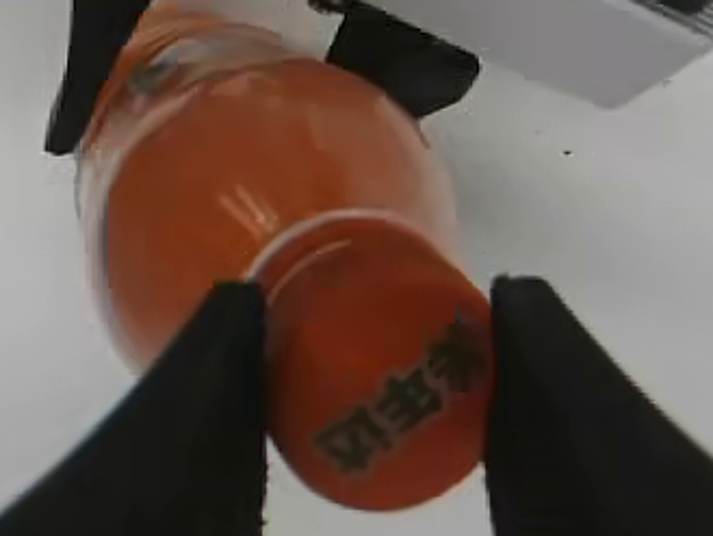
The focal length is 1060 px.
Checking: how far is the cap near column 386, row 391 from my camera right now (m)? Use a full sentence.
The distance from the camera to the cap near column 386, row 391 is 0.114 m.
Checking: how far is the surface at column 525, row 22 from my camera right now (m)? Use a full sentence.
The distance from the camera to the surface at column 525, row 22 is 0.167 m.
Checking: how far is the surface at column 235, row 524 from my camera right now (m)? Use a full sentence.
The distance from the camera to the surface at column 235, row 524 is 0.104 m.
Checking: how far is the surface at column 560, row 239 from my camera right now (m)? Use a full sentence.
The distance from the camera to the surface at column 560, row 239 is 0.394 m.
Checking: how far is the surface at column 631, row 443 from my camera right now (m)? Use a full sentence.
The distance from the camera to the surface at column 631, row 443 is 0.086 m.
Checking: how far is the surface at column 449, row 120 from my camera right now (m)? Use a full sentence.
The distance from the camera to the surface at column 449, row 120 is 0.372 m.
